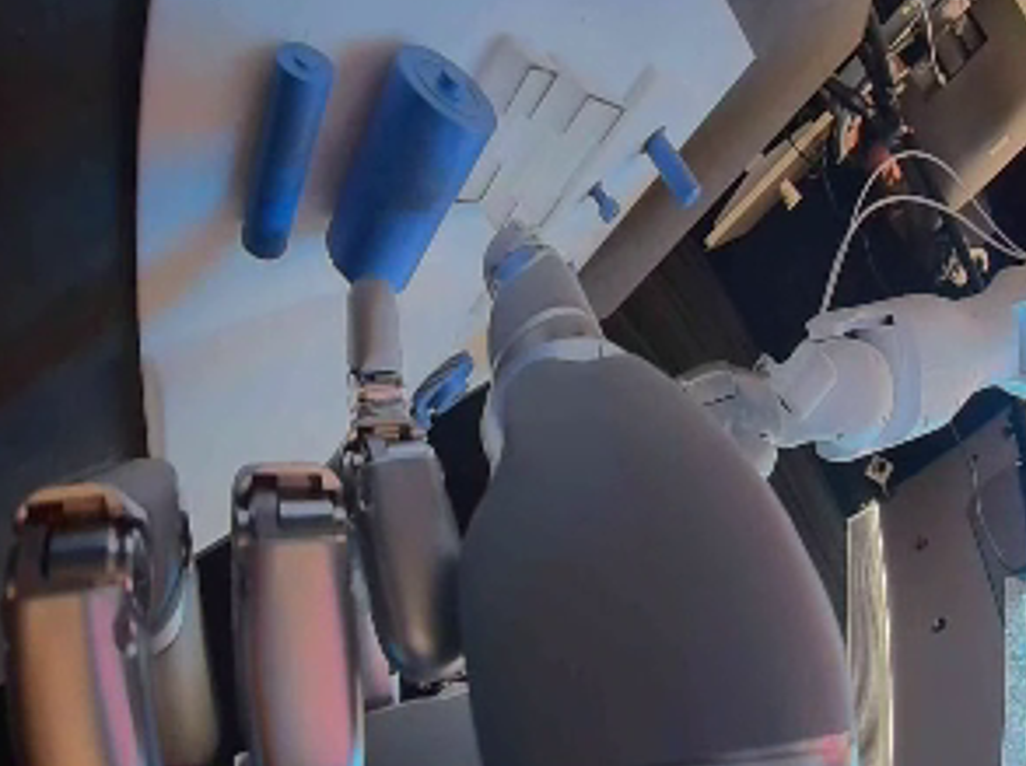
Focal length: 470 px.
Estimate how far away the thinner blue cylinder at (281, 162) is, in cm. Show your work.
True span ≈ 4.8 cm
Opposite edges: (261, 257), (308, 46)
Span in the image = √((308 - 261)² + (257 - 46)²) = 216 px
Distance from the camera = focal length · true span / span in the image = 470 · 4.8 / 216 = 10.4 cm
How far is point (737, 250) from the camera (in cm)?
217.7
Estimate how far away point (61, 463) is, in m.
0.140
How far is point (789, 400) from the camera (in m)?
0.383
